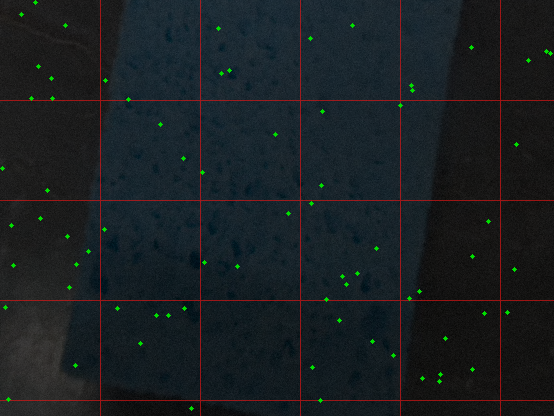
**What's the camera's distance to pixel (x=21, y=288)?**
5.2 in.

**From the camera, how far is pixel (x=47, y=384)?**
5.3 in.

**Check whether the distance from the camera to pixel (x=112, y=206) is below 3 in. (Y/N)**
N.

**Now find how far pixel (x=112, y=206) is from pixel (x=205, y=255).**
0.9 in.

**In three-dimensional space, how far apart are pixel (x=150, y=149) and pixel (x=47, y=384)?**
2.4 in.

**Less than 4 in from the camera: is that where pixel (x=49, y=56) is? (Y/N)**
N.

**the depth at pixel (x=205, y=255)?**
4.6 in.

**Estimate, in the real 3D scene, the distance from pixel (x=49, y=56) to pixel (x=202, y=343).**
3.0 in.

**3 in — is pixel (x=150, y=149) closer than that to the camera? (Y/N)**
N.

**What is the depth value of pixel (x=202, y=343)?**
4.7 in.

